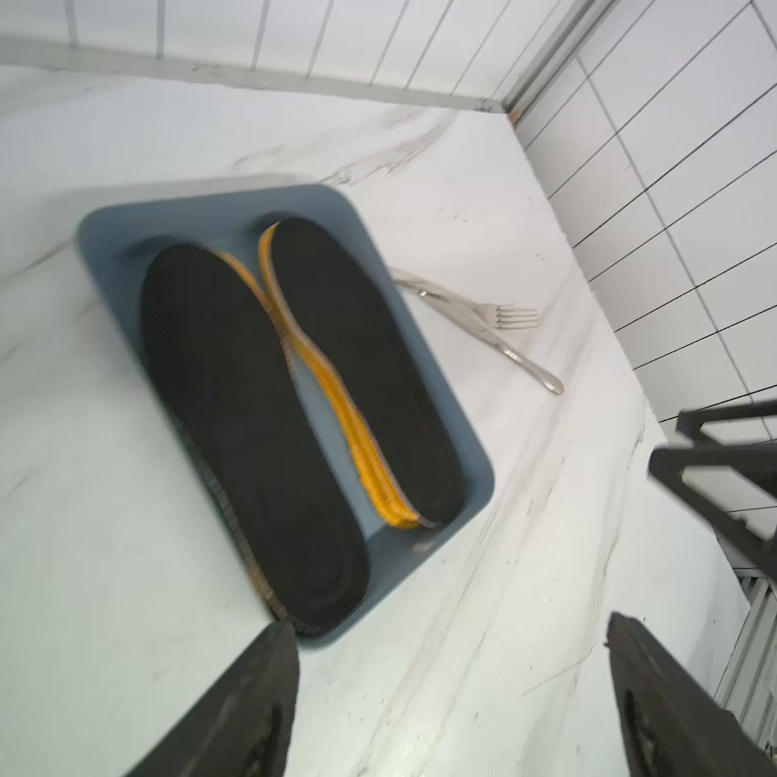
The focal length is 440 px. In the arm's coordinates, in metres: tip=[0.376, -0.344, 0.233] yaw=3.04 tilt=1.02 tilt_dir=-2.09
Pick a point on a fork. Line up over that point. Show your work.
Fork: at (504, 316)
Spot straight below the gripper: (236, 614)
Gap right in the picture ≈ 0.221 m
Gap up in the picture ≈ 0.268 m
Picture right, in the arm's axes = (cos(yaw), sin(yaw)) = (cos(3.04), sin(3.04)) = (-0.995, 0.101)
Picture up, in the arm's axes = (-sin(yaw), cos(yaw)) = (-0.101, -0.995)
Move = gap right * picture right + gap up * picture up = 0.221 * (-0.995, 0.101) + 0.268 * (-0.101, -0.995) = (-0.247, -0.244) m
New position = tip + move = (0.376, -0.344) + (-0.247, -0.244) = (0.129, -0.588) m
Distance to move = sqrt((-0.247)^2 + (-0.244)^2) = 0.347 m
Lined up already (within 0.02 m)? 0.347 >= 0.02, so no
